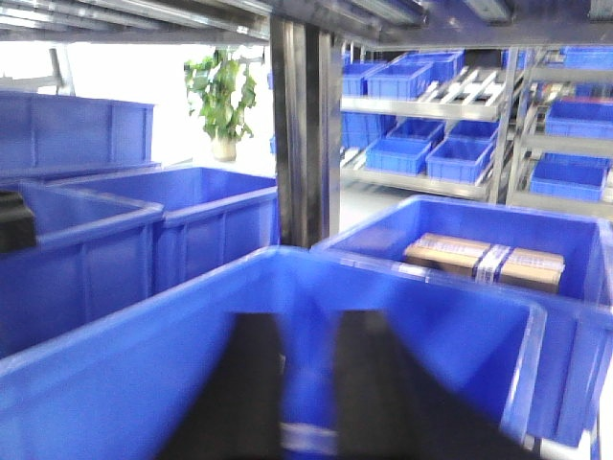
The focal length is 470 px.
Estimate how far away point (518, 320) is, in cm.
45.7
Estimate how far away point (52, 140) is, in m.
0.98
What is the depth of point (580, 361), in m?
0.49
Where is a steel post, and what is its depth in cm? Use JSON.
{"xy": [305, 134], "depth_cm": 87.2}
